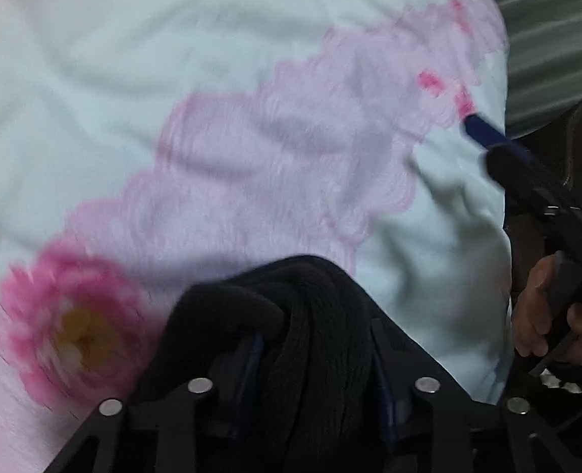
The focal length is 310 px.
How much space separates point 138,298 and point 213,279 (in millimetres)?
38

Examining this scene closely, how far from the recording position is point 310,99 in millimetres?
186

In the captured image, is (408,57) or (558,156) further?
(558,156)

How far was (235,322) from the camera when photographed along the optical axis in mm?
111

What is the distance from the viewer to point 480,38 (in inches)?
15.58

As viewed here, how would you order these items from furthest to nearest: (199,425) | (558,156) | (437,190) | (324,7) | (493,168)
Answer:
(558,156), (437,190), (324,7), (493,168), (199,425)

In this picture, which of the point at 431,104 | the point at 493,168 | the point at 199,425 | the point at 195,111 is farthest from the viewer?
the point at 431,104

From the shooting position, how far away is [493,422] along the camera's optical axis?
0.182 feet

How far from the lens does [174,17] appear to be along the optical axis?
0.422 ft

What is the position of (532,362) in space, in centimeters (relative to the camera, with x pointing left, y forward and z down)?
(-19.8, 18.3, 10.4)

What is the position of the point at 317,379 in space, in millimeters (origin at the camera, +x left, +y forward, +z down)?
(-8, 93, 46)

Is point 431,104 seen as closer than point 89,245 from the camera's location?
No

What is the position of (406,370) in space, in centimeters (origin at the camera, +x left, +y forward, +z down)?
(-3.4, 8.1, 4.0)

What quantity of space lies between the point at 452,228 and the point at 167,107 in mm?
234

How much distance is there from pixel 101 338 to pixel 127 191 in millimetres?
66

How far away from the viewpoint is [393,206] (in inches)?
8.34

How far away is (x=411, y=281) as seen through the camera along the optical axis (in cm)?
21.2

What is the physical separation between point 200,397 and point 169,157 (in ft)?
0.355

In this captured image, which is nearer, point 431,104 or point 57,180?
point 57,180

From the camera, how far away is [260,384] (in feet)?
0.305

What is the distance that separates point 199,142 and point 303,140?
6.4 centimetres

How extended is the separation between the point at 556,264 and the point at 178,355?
227mm

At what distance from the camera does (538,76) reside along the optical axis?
0.993 meters
